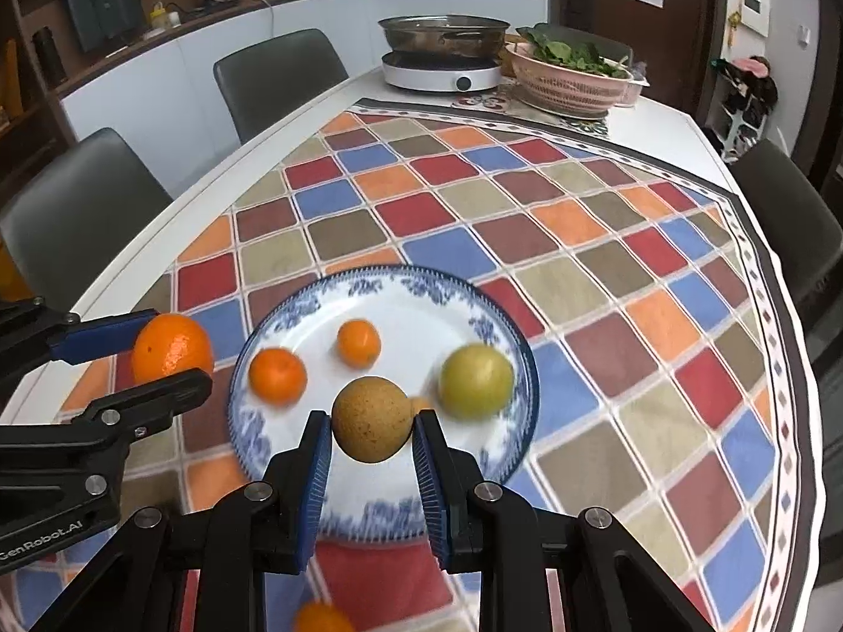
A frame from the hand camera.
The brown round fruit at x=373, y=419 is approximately 0.027 m in width.
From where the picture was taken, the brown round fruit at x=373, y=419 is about 0.112 m away.
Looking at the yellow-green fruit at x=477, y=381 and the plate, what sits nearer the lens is the yellow-green fruit.
